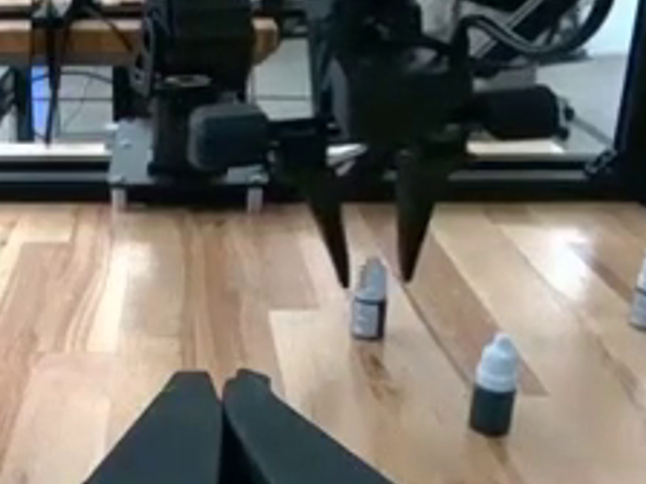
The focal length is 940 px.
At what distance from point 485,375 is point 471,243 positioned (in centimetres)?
29.1

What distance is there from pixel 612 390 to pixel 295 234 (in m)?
0.288

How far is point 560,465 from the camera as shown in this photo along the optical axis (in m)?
0.444

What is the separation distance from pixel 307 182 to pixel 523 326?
174 millimetres

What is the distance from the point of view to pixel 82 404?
47.0 cm

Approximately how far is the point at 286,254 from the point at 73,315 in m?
0.181

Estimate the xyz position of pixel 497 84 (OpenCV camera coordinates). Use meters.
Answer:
(0.086, -0.080, 0.506)

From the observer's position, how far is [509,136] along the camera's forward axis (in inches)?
19.98

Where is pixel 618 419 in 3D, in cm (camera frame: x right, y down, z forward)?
(14.1, 8.7, 49.0)

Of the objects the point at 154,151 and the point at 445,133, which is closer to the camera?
the point at 445,133

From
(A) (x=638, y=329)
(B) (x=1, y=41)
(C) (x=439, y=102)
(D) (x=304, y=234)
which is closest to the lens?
(C) (x=439, y=102)

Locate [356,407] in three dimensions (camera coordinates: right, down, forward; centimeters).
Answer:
(1.5, 8.4, 48.4)

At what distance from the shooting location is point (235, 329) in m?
0.568

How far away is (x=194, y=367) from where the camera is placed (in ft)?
1.699

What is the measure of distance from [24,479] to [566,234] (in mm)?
501

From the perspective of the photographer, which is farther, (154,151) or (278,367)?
(154,151)

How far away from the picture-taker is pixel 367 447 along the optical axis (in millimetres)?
446

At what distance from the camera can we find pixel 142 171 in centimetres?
81.1

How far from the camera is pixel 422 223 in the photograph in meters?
0.519

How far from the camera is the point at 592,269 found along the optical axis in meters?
0.702

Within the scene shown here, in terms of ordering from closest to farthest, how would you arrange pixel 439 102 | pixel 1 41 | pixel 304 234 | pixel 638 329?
1. pixel 439 102
2. pixel 638 329
3. pixel 304 234
4. pixel 1 41

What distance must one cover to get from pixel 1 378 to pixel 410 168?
24.7cm

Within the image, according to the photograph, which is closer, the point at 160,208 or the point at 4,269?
the point at 4,269
